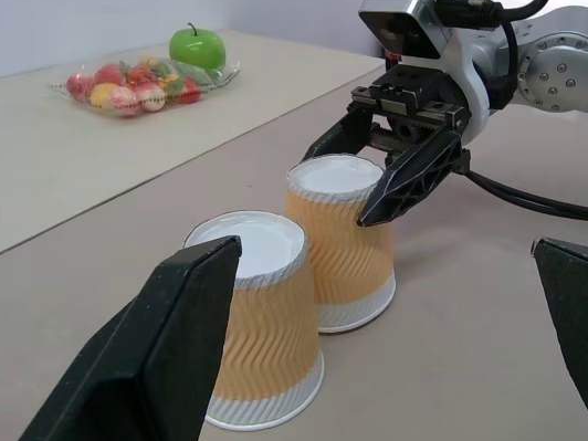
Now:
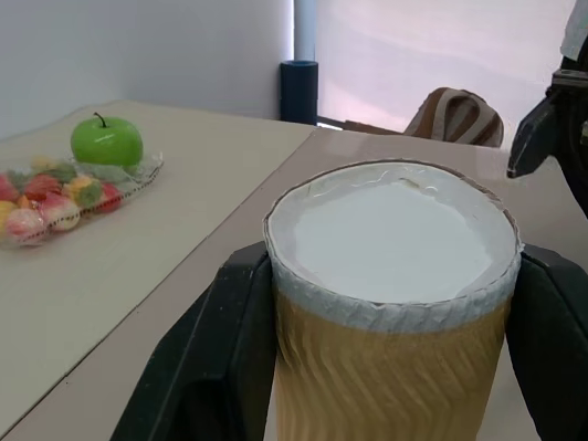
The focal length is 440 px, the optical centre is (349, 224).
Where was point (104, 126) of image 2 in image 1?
[195, 35]
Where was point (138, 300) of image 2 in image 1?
[188, 157]
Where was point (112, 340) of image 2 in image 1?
[160, 177]
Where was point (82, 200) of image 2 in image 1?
[168, 89]
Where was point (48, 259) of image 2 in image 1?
[135, 126]
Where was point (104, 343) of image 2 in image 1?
[155, 178]
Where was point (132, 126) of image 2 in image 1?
[218, 38]
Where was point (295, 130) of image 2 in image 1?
[368, 61]
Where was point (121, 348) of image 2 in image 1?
[165, 182]
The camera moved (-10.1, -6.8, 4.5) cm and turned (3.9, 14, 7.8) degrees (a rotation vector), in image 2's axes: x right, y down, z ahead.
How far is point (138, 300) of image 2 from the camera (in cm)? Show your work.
Match in image 1: (188, 157)
Lens distortion: small
Without the rotation = (188, 157) rotated by (-3.9, -14, -7.8) degrees = (46, 214)
Shift in x = 46 - 138 = -92 px
Pixels from centre = 46 - 349 = -303 px
Depth = (focal length * move right - pixels from centre * move ahead) / shift = (440 * (-10.1) - (-303) * 4.5) / (-92) = (-4444 - (-1363.5)) / (-92) = -3080.5 / (-92) = 33.5 cm
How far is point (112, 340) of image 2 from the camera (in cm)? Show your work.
Match in image 1: (160, 177)
Lens distortion: small
Without the rotation = (160, 177) rotated by (-3.9, -14, -7.8) degrees = (12, 240)
Shift in x = 12 - 112 = -100 px
Pixels from centre = 12 - 349 = -337 px
Depth = (focal length * move right - pixels from centre * move ahead) / shift = (440 * (-10.1) - (-337) * 4.5) / (-100) = (-4444 - (-1516.5)) / (-100) = -2927.5 / (-100) = 29.3 cm
